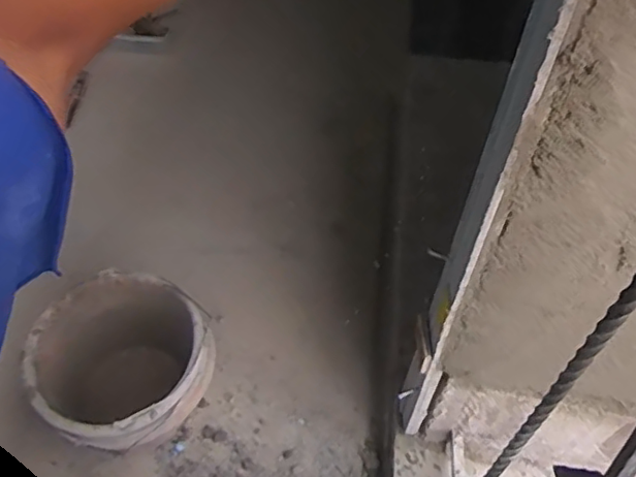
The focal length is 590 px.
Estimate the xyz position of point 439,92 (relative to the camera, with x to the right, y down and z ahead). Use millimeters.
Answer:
(279, -336, 1360)

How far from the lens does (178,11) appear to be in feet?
5.65

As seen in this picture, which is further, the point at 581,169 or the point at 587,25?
the point at 581,169

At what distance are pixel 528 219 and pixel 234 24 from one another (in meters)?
1.40

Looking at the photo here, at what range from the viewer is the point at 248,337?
3.593 feet

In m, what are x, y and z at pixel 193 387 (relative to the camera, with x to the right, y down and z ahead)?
(-0.175, 0.209, 0.832)

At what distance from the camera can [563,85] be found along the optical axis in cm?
42.7

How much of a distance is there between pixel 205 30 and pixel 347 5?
43.4 cm

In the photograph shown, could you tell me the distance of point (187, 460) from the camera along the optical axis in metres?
0.94

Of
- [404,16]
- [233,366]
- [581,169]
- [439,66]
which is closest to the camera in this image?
[581,169]

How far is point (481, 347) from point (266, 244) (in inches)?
24.27

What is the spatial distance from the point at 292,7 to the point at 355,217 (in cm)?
83.1

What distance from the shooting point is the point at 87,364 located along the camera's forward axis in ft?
3.12

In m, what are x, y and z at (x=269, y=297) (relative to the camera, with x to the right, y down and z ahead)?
(-0.093, 0.115, 1.150)

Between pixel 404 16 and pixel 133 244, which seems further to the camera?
pixel 404 16

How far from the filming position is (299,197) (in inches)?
51.82

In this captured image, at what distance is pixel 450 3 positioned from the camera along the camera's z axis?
1.58 m

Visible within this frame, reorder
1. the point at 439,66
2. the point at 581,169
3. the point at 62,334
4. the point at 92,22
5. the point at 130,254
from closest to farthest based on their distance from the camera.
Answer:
the point at 92,22 < the point at 581,169 < the point at 62,334 < the point at 130,254 < the point at 439,66

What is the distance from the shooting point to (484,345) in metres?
0.69

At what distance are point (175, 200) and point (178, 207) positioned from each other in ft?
0.05

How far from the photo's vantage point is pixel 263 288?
115.8 centimetres

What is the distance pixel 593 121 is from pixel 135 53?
1434mm

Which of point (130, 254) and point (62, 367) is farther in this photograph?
point (130, 254)
